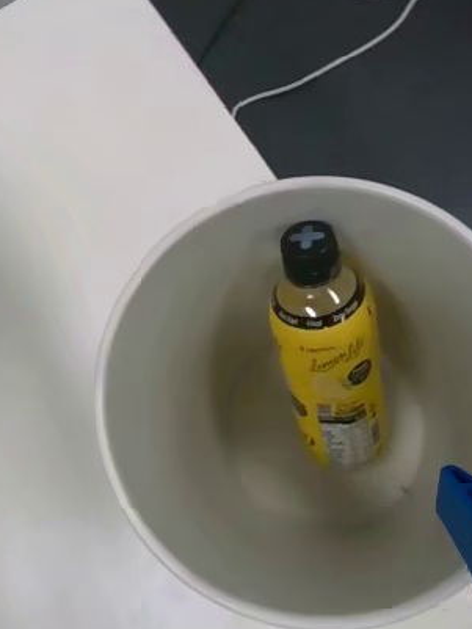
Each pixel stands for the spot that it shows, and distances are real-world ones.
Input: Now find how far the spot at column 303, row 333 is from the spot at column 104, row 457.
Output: 13.0 cm
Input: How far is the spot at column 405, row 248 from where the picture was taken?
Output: 34.2 cm
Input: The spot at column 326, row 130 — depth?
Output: 140.7 cm
